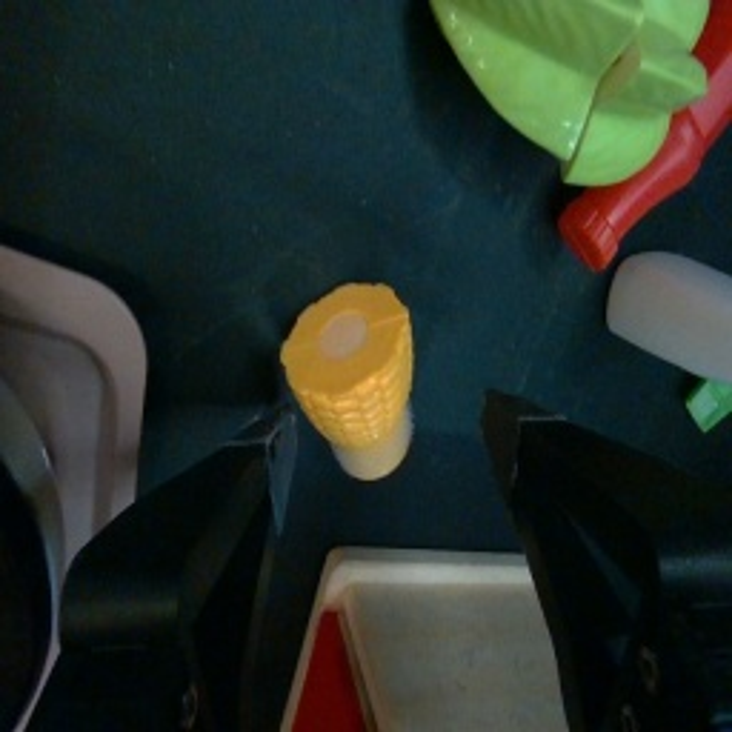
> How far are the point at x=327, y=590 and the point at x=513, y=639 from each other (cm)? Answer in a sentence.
From the point at x=327, y=590 to the point at x=513, y=639 it is 8.3 centimetres.
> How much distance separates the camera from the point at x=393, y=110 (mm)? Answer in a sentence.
The point at x=393, y=110 sits 140 millimetres from the camera.
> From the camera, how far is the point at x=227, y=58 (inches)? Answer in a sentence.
The point at x=227, y=58 is at a depth of 4.8 inches.
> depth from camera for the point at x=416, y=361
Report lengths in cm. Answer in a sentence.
In camera coordinates, the point at x=416, y=361 has a depth of 17.3 centimetres.
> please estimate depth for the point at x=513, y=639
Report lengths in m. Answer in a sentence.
From where the picture was taken, the point at x=513, y=639 is about 0.194 metres away.
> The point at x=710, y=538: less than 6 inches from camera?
Yes.
